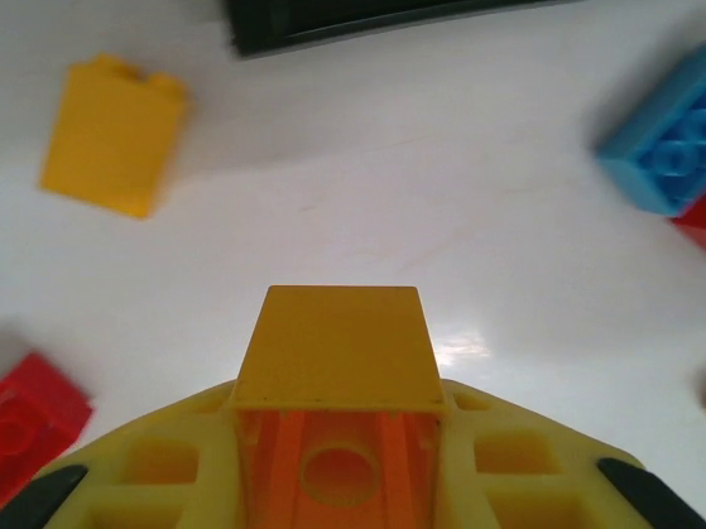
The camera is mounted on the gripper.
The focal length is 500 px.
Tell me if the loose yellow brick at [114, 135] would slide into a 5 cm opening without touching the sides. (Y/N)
Y

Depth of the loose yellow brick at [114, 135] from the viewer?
about 14.2 cm

